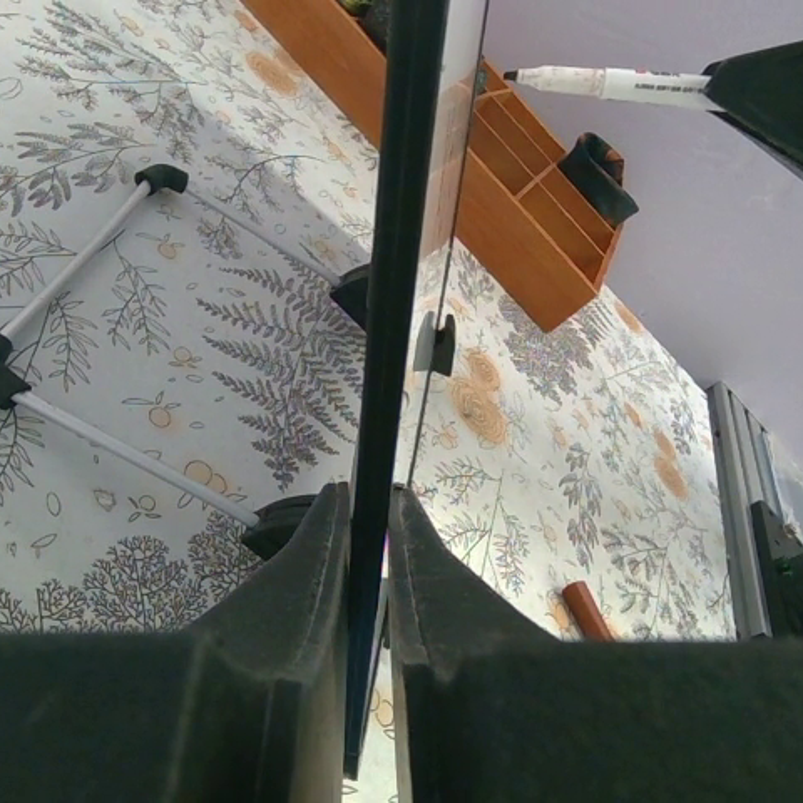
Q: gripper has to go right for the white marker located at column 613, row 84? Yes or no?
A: Yes.
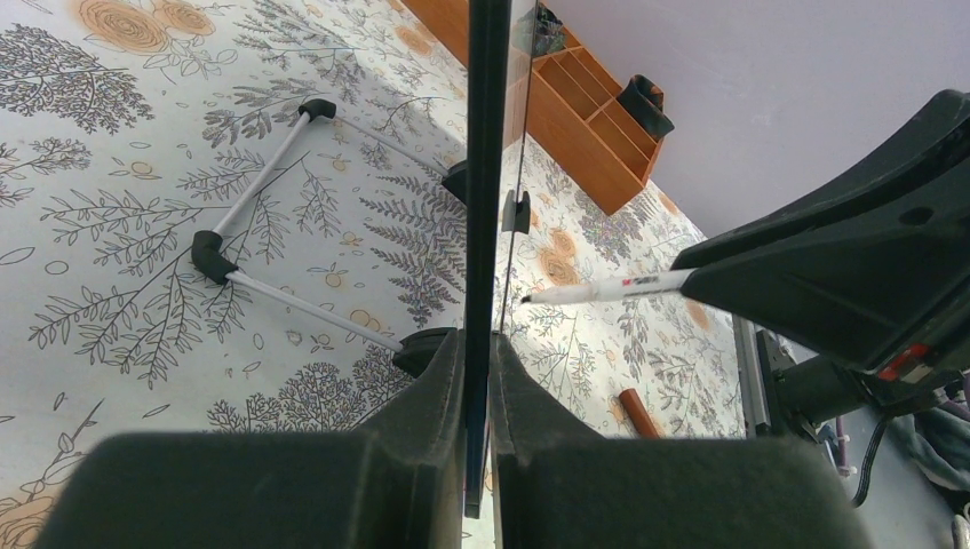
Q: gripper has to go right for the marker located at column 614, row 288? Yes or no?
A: Yes.
